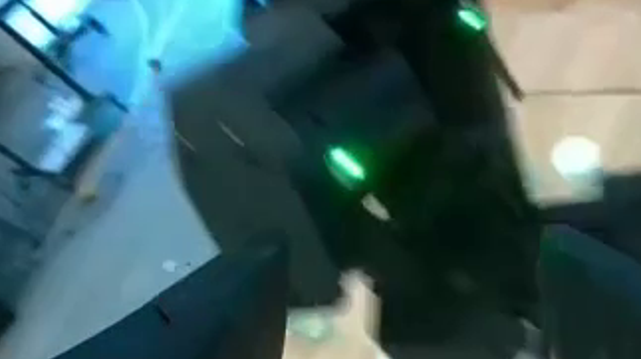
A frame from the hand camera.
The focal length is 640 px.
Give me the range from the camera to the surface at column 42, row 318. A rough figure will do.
It's about 110 in away.
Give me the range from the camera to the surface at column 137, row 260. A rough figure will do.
It's about 102 in away.
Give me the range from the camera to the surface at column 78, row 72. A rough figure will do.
It's about 161 in away.
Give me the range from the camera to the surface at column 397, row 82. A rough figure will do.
It's about 8 in away.
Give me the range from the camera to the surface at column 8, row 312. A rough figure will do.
It's about 116 in away.
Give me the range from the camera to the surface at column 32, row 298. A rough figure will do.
It's about 116 in away.
